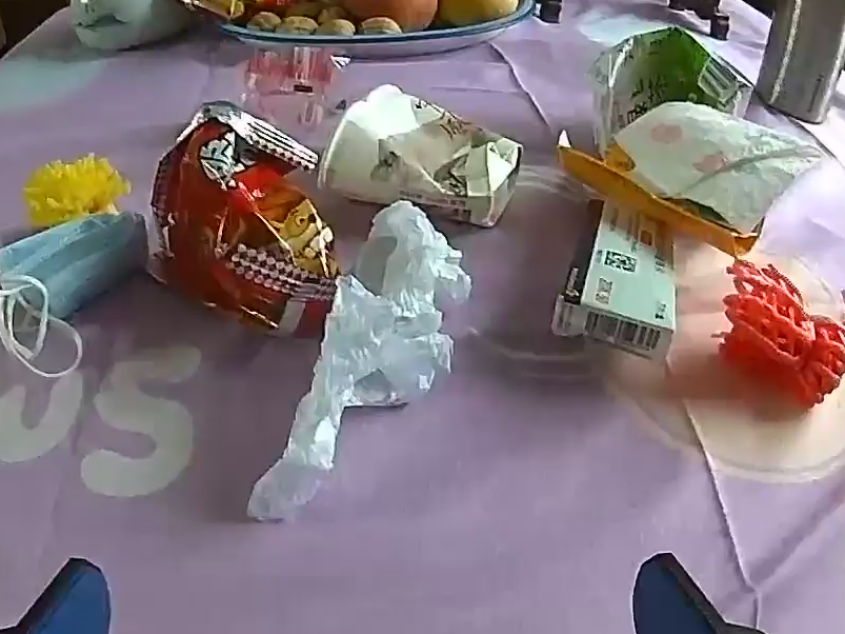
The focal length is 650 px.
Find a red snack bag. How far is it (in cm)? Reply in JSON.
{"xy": [242, 222], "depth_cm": 23.5}
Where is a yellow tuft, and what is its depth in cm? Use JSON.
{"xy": [74, 184], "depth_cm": 27.8}
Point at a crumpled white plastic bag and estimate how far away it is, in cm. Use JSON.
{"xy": [374, 338], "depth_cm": 20.5}
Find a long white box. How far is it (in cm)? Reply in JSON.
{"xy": [621, 281], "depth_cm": 23.3}
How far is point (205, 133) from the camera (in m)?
0.244
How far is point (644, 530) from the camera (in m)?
0.197
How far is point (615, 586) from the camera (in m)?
0.184
